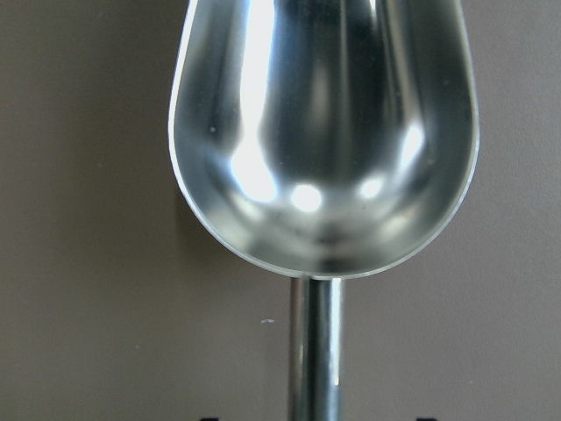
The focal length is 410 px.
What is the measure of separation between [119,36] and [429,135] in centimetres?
12.7

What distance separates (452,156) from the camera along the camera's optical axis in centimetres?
13.8

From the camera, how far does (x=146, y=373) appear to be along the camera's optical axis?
0.185 meters

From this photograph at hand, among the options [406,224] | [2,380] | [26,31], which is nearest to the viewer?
[406,224]

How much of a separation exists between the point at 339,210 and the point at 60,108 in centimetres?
12.3

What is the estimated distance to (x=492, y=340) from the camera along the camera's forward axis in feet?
0.602

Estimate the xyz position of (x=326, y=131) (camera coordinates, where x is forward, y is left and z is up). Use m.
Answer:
(0.149, -0.016, 0.029)

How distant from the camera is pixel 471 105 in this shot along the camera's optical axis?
0.143 meters

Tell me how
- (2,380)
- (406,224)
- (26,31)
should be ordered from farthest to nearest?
1. (2,380)
2. (26,31)
3. (406,224)

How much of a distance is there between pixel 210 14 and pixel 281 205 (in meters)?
0.069

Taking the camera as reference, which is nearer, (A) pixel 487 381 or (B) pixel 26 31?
(B) pixel 26 31

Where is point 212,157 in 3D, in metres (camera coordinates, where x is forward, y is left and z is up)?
(0.139, 0.024, 0.018)

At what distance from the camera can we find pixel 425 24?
0.464 feet

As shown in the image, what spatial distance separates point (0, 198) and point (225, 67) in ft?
0.376

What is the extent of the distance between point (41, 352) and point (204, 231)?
9.4cm

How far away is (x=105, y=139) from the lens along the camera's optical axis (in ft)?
0.557

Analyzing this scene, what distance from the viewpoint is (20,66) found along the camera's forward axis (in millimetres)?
165

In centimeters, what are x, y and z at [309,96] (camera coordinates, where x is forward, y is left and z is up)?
(14.9, -1.0, 4.2)

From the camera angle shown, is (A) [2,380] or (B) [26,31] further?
(A) [2,380]

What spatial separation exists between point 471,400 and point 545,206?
9.5 cm

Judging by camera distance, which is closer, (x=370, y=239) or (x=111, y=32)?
(x=370, y=239)

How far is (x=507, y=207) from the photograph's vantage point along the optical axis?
17.5 centimetres

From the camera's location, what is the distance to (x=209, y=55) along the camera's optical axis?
139 millimetres
